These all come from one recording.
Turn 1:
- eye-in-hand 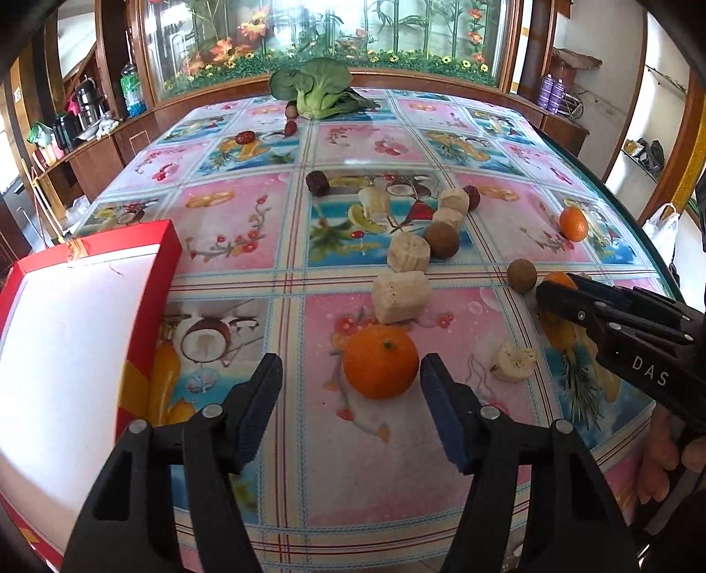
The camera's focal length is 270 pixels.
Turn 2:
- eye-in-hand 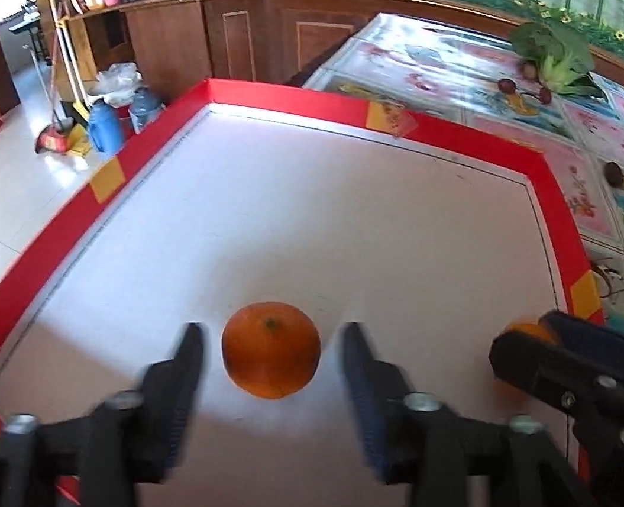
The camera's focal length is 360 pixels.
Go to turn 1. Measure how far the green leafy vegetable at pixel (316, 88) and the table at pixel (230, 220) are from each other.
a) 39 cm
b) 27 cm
b) 27 cm

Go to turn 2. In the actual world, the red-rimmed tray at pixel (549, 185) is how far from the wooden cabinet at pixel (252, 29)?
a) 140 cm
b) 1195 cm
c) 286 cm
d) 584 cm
a) 140 cm

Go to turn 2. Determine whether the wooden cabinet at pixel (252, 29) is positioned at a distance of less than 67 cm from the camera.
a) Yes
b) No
b) No

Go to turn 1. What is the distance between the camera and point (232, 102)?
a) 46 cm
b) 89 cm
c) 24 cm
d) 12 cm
a) 46 cm

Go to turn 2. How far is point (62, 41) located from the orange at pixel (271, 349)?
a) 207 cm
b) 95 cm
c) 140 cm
a) 207 cm

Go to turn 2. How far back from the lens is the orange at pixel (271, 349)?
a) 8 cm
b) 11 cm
b) 11 cm

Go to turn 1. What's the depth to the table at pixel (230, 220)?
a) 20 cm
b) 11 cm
a) 20 cm

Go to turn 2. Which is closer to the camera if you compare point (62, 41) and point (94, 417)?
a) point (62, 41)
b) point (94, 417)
b) point (94, 417)

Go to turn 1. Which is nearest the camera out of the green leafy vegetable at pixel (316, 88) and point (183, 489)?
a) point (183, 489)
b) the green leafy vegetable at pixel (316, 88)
a) point (183, 489)

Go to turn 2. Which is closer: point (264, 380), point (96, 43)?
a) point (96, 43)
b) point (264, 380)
b) point (264, 380)

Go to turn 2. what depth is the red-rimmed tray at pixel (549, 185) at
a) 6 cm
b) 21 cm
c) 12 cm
b) 21 cm

